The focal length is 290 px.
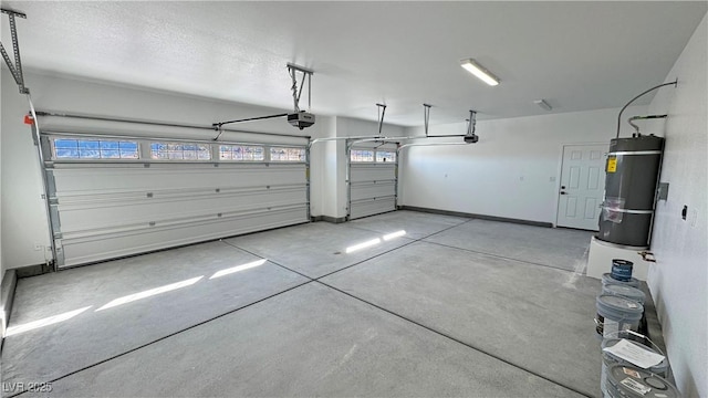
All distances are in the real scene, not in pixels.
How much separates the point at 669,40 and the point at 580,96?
101 inches

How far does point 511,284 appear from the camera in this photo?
3719mm

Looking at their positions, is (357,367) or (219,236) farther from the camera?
(219,236)

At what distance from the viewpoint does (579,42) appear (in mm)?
2732

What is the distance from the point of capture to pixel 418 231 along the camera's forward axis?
660 centimetres

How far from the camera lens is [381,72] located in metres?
3.65

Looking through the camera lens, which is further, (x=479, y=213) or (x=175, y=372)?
(x=479, y=213)

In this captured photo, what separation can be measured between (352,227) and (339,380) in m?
5.03

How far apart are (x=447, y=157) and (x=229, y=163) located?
598 cm

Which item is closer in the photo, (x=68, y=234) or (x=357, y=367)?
(x=357, y=367)

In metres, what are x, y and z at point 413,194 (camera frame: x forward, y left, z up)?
(9.52, -1.93, 0.16)

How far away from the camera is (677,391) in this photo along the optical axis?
1425 millimetres

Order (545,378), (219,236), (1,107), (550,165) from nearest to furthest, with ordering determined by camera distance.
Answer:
(545,378) < (1,107) < (219,236) < (550,165)

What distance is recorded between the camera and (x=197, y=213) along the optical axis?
541 cm

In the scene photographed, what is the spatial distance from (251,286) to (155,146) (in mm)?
3101

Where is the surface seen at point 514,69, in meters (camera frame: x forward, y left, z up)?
(3.52, -1.94, 1.56)

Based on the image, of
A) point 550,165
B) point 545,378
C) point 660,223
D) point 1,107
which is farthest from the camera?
point 550,165

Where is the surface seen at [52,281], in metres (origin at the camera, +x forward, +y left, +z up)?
(3.73, 3.85, -1.05)

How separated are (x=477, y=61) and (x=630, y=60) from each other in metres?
1.67

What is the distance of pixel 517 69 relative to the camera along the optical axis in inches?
139

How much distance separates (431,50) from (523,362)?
9.48 ft

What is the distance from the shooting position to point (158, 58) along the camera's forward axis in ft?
10.4

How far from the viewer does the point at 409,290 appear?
3551mm
